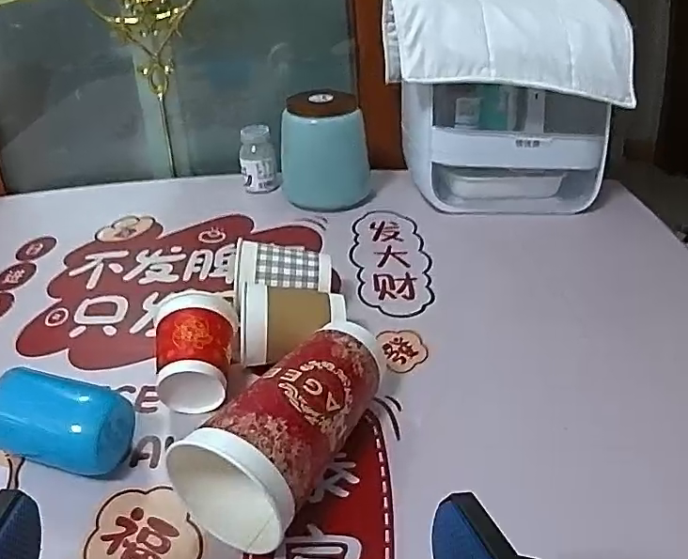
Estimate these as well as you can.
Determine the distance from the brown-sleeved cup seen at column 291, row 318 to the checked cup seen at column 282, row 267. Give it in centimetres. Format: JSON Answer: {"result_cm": 7.3}
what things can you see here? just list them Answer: paper cups, blue cylindrical object, teal jar, small bottle, clear-fronted box, white cloth
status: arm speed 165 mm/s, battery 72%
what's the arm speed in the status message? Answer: the arm speed is 165 mm/s.
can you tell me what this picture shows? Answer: a table with a printed chinese-character cover has several items lying and standing on it, with a glass panel behind.
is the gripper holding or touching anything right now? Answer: no, nothing
